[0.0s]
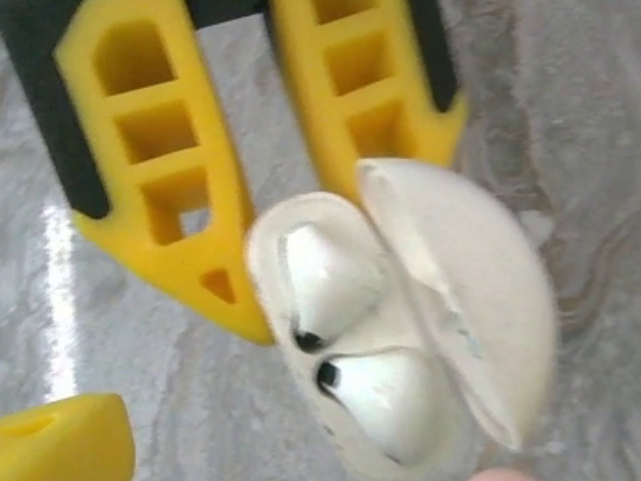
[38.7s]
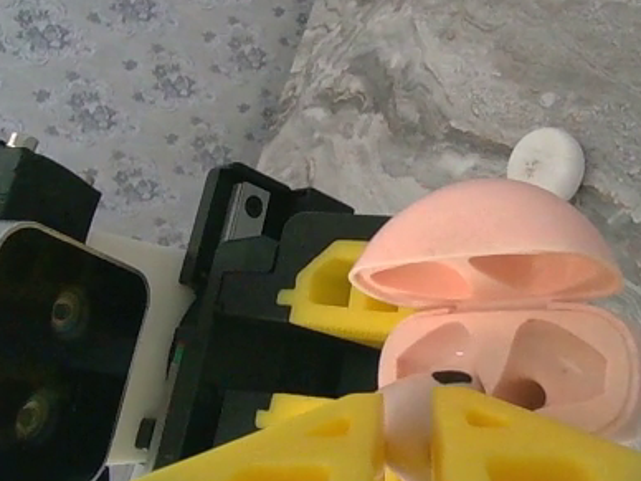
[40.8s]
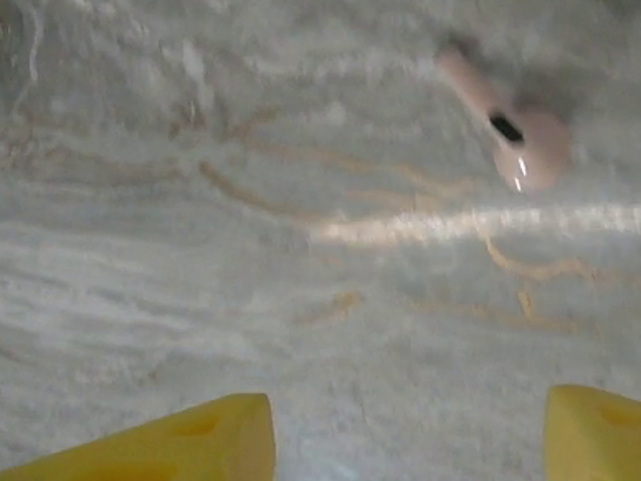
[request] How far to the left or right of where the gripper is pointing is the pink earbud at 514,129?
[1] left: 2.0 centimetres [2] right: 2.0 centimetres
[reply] 2
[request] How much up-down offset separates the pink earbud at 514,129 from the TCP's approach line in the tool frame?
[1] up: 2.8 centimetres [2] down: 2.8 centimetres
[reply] 1
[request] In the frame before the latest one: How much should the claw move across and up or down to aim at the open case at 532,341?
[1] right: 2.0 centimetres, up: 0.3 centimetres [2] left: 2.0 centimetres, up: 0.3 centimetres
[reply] 1
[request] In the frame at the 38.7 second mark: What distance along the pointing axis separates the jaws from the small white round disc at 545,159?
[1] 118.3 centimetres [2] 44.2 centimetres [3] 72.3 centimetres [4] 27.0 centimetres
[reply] 4
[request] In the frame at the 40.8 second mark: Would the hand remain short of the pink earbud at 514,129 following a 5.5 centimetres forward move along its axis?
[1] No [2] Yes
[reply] 1
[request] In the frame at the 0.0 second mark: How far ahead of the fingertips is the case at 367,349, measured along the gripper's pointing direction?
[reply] 0.7 centimetres
